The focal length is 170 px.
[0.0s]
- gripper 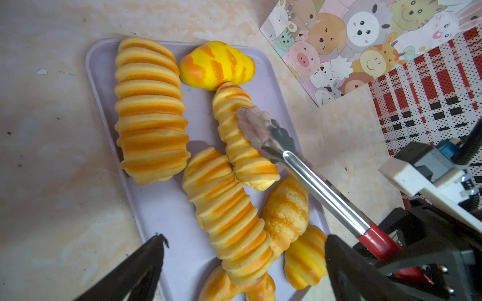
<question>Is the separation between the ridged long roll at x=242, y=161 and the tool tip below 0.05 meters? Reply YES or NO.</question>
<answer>NO.</answer>
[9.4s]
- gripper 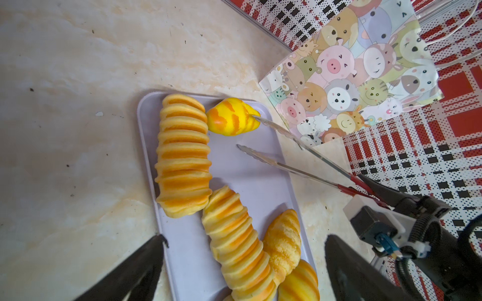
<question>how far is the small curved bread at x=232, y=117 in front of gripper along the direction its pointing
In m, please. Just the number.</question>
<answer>0.20</answer>
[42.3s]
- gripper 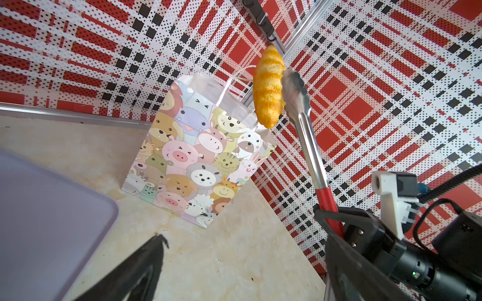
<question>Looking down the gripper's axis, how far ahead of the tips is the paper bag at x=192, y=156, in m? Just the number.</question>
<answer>0.21</answer>
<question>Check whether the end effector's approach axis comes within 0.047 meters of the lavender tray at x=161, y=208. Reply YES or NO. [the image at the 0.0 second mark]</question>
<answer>NO.</answer>
